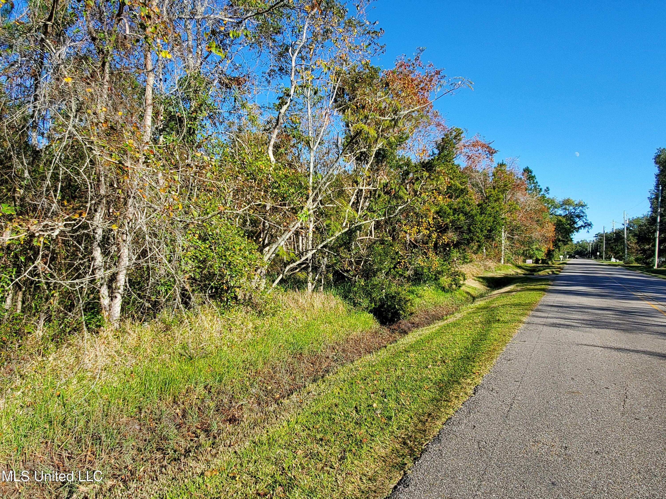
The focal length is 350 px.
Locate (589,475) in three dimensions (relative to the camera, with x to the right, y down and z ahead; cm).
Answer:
(222, 196, 305)

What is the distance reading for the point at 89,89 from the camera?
15.6 feet

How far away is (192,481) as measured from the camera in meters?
3.44

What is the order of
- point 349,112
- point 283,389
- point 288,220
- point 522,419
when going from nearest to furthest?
1. point 522,419
2. point 283,389
3. point 288,220
4. point 349,112

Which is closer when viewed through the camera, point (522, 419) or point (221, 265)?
point (522, 419)

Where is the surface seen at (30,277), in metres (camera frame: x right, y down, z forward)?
(-4.24, 0.40, 4.93)

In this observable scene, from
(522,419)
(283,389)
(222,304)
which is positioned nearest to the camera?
(522,419)

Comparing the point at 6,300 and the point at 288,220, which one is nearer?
the point at 6,300

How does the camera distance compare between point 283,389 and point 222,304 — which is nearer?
point 283,389

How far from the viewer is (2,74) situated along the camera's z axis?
493cm

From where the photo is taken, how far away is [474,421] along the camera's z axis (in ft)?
13.1

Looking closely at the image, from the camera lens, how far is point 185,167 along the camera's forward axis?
6.06m

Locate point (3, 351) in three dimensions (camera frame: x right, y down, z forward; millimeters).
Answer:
(-4754, 1478, 5070)

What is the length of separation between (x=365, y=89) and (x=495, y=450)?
36.1 ft

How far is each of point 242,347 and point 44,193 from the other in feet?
13.8

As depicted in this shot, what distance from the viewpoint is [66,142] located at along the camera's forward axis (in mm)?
4934

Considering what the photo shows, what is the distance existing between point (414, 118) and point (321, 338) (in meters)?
9.42

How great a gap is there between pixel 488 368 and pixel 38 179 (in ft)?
25.7

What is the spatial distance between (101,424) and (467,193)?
1975 centimetres

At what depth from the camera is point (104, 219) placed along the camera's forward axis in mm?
5848

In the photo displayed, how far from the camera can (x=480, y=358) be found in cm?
618

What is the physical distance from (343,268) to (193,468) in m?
10.1

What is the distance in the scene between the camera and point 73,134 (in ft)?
16.3
